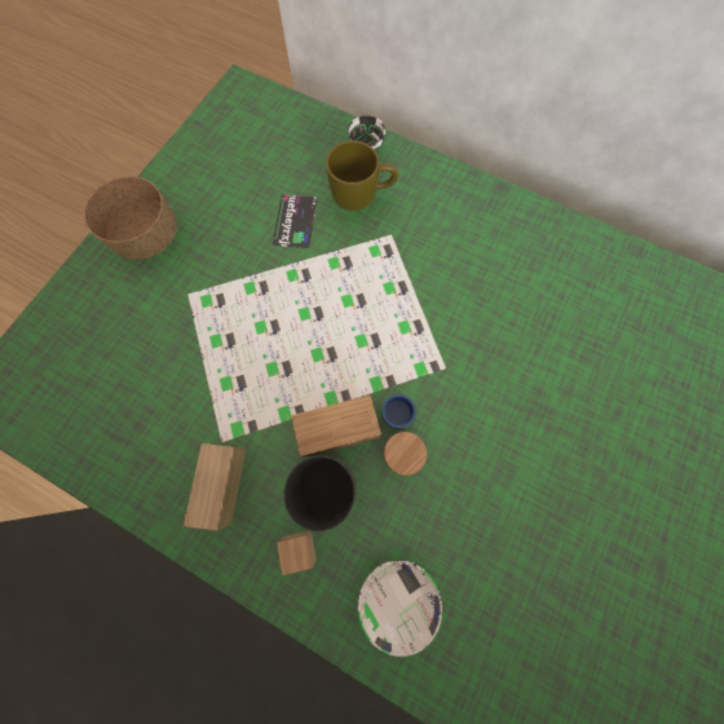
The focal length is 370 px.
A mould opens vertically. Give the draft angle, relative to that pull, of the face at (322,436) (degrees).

90 deg.

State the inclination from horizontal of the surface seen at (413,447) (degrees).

0 deg.

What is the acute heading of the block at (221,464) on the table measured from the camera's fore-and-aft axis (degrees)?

6 deg.

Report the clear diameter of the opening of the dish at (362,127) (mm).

54 mm.

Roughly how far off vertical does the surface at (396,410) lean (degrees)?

89 deg.

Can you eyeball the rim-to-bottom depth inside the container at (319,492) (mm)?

90 mm.

